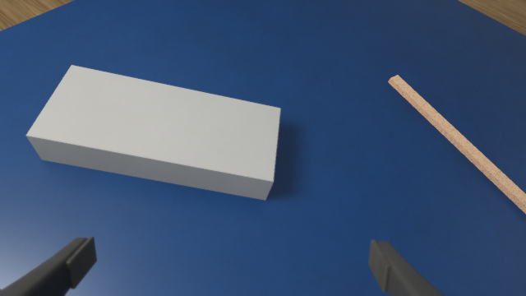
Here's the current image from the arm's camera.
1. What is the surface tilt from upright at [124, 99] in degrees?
90
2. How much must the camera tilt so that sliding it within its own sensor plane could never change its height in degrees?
36
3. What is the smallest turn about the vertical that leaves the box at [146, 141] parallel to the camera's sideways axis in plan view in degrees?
6
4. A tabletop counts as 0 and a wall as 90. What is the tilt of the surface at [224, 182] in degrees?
90
